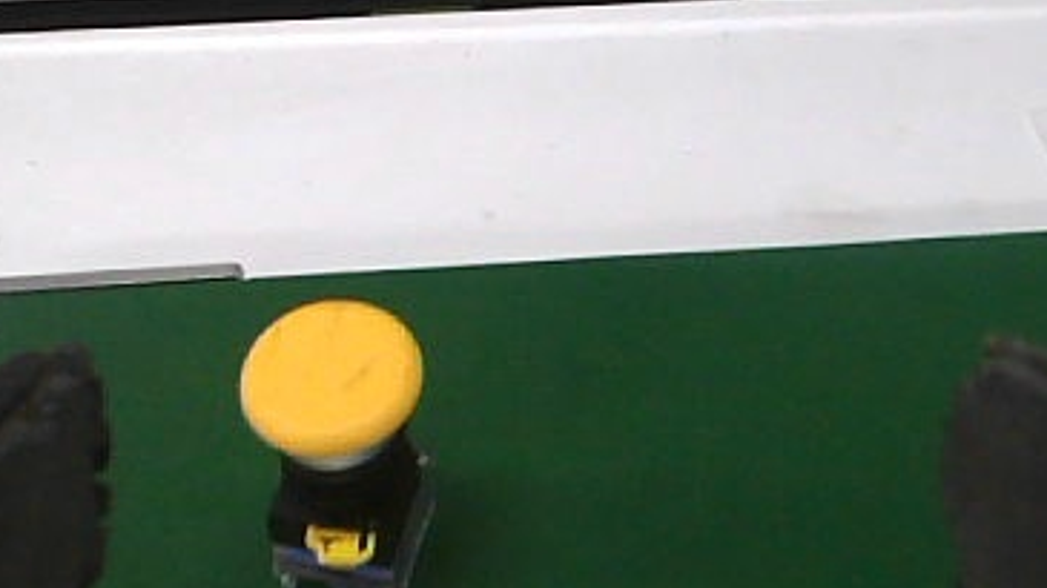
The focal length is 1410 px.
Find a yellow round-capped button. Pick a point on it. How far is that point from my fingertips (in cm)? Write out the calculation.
Where the fingertips would meet: pixel (528, 524), depth ≈ 11.6 cm
Yellow round-capped button: pixel (331, 382), depth ≈ 30.1 cm
Forward = object depth − fingertip depth = 30.1 − 11.6 = 18.5 cm
Right of the fingertips ≈ -4.3 cm
Down from the fingertips ≈ 2.2 cm
Distance = √(forward² + right² + down²) = √(18.5² + (-4.3)² + 2.2²) = 19.1 cm
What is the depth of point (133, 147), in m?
0.539
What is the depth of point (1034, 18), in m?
0.591
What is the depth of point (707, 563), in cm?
34.5
